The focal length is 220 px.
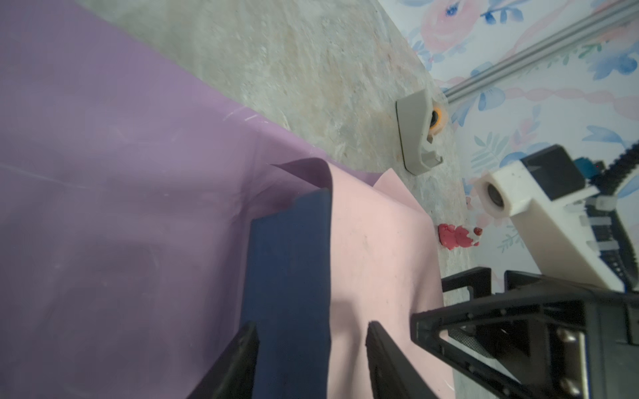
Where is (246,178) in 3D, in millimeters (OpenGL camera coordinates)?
(-48, 16, -157)

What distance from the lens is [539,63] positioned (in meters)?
0.579

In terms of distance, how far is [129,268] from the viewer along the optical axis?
106 millimetres

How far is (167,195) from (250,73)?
0.365 ft

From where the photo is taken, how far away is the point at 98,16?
0.116 meters

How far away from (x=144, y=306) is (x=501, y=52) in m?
0.847

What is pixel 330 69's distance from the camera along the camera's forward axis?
25.8cm

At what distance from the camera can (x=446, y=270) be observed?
0.398 meters

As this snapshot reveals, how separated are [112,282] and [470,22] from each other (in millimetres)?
726

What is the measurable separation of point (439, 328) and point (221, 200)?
15.2 centimetres

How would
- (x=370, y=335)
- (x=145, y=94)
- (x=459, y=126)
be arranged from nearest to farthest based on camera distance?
(x=370, y=335)
(x=145, y=94)
(x=459, y=126)

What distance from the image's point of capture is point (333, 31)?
278 mm

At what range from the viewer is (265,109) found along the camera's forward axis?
0.591 feet

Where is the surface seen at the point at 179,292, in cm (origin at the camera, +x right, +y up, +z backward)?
(-7.1, -4.4, -11.8)

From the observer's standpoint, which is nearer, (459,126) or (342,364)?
(342,364)

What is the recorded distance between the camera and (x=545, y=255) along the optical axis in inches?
5.83

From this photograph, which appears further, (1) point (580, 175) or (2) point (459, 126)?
(2) point (459, 126)
